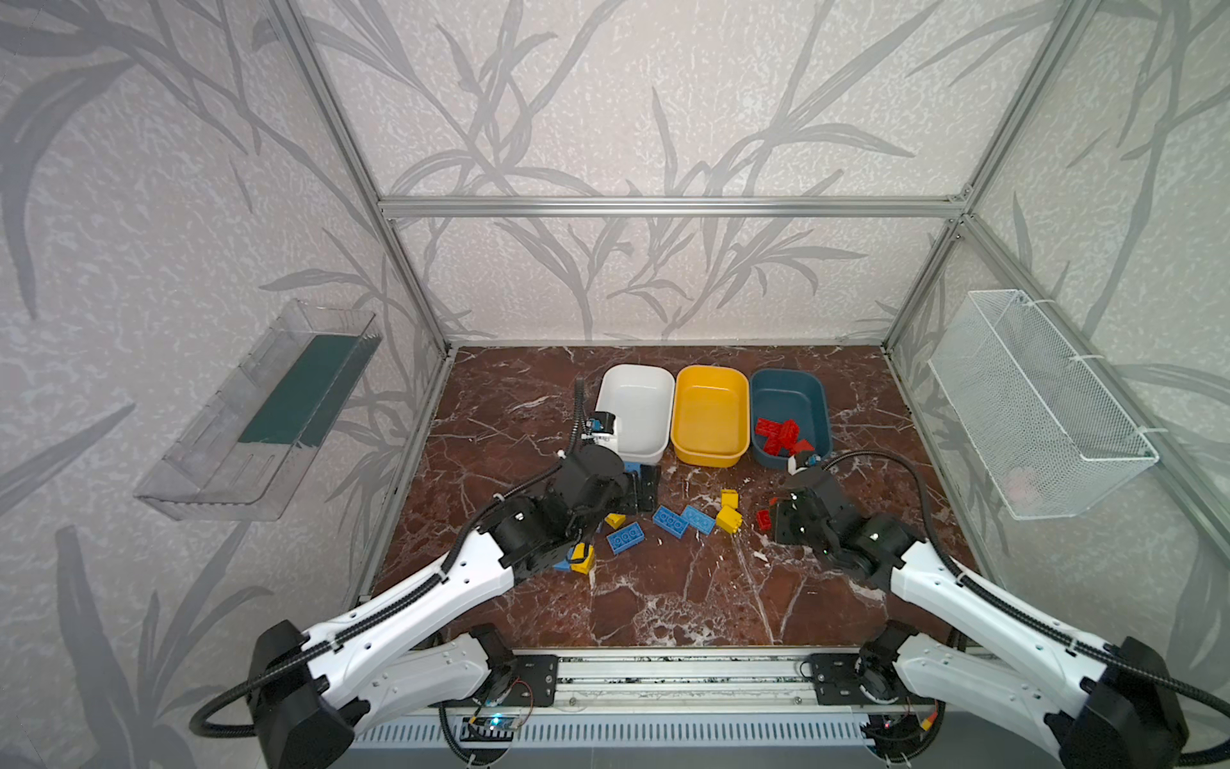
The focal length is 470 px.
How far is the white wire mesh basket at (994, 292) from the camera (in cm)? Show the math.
Edges: (964, 293), (1023, 291)
Physical size ≈ 10.1 cm
Apparent size = √((1023 − 964)² + (293 − 291)²) = 59 px
Depth = focal length × physical size / apparent size = 470 × 10.1 / 59 = 80.5 cm
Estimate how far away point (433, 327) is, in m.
1.189
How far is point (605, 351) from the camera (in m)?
1.220
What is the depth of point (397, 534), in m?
0.913
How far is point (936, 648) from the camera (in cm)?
61.6
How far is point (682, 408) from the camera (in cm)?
109.1
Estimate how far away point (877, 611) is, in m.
0.824
